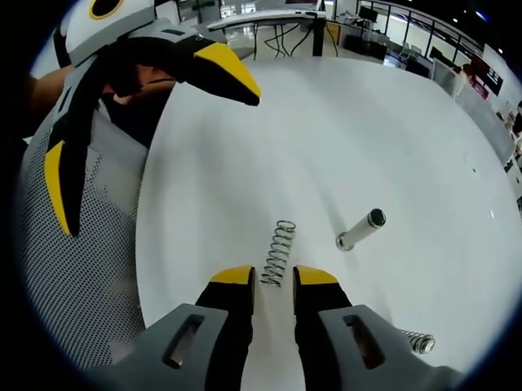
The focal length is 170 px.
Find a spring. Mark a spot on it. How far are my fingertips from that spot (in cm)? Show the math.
Where the fingertips would meet: at (273, 271), depth ≈ 12.5 cm
Spring: at (278, 258), depth ≈ 13.1 cm
Forward = object depth - fingertip depth = 13.1 - 12.5 = 0.6 cm
Right of the fingertips ≈ 0.4 cm
Down from the fingertips ≈ -0.9 cm
Straight-line distance = √(forward² + right² + down²) = √(0.6² + 0.4² + (-0.9)²) = 1.2 cm
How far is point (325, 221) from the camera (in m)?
0.14
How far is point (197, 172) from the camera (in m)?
0.18
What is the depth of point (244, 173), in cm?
17.5
